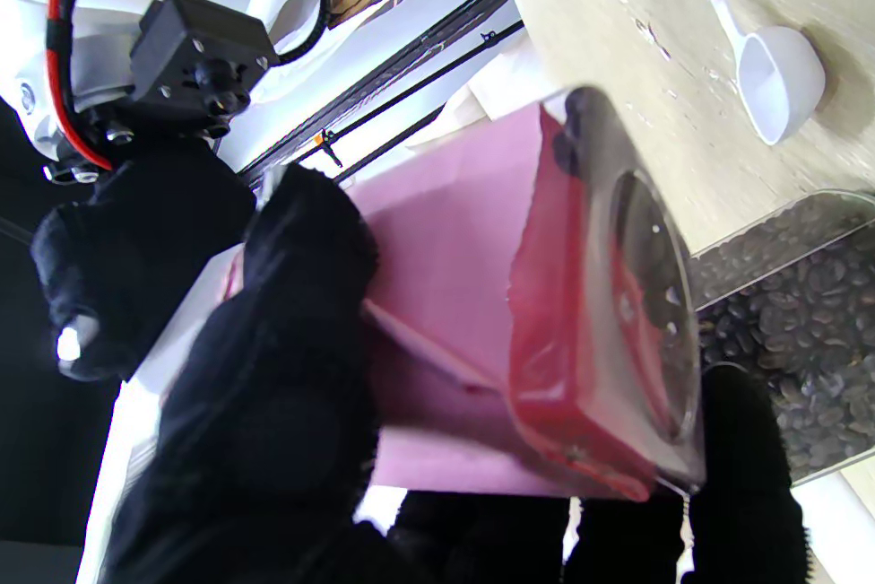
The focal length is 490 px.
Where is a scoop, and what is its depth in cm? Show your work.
Pixel: (780, 70)
Edge pixels: (737, 74), (814, 50)
Size in pixels = sqrt((814 - 737)**2 + (74 - 50)**2) = 81 px
True size ~ 3.5 cm
Distance = focal length * true size / size in pixels = 490 * 3.5 / 81 = 21.2 cm
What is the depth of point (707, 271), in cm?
23.2
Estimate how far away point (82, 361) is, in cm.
17.9
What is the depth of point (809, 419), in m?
0.191
